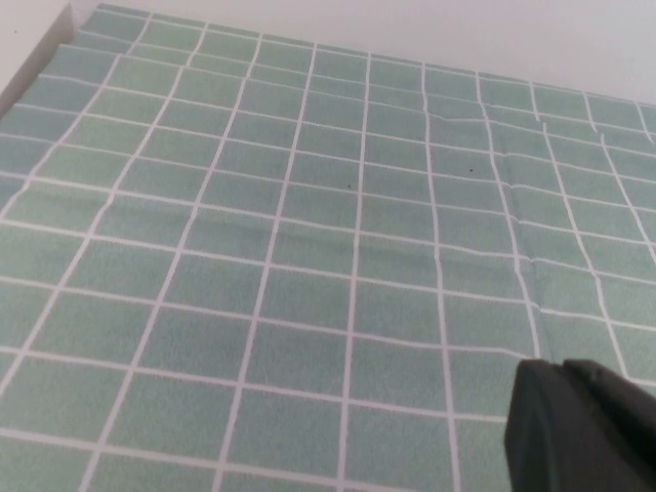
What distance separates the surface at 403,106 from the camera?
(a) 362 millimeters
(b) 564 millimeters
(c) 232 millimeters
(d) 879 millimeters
b

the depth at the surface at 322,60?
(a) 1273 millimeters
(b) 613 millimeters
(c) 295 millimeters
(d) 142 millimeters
b

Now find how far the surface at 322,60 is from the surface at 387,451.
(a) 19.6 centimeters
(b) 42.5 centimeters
b

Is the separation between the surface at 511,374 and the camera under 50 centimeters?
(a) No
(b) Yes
b

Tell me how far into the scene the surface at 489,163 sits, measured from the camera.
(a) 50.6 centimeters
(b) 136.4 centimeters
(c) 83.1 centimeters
a

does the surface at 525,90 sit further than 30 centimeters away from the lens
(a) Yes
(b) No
a

